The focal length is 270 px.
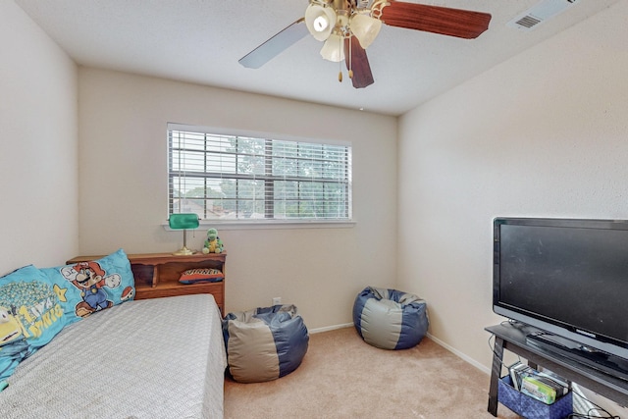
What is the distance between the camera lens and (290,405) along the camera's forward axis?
1868 mm

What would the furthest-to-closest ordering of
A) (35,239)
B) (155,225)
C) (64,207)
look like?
(155,225) → (64,207) → (35,239)

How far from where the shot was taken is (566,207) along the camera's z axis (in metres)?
1.79

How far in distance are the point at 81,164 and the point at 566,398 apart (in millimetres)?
3809

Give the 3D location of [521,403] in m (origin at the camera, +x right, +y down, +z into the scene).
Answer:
(1.25, 1.17, 1.64)

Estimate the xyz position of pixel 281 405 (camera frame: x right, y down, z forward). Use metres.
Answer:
(-0.22, 1.34, 1.87)

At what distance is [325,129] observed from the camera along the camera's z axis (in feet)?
10.2

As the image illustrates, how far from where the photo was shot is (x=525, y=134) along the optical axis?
6.66ft

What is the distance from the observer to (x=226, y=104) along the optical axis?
2.70 metres

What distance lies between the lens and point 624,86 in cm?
154

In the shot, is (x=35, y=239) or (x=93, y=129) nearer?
(x=35, y=239)

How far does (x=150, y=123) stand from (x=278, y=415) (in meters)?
2.55

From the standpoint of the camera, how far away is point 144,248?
2449 mm

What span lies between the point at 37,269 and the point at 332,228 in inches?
93.9

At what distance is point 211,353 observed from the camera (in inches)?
56.8

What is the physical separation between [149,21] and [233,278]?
2.13m

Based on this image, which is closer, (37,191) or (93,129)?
(37,191)

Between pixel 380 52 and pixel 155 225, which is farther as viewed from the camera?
pixel 155 225

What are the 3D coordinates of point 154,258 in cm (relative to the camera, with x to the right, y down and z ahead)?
(-131, 40, 226)

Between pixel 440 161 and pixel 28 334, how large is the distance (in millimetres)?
3234

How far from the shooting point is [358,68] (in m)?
1.47

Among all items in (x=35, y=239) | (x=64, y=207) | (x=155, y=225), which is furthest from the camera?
(x=155, y=225)

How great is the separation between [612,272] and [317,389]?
1.94 m
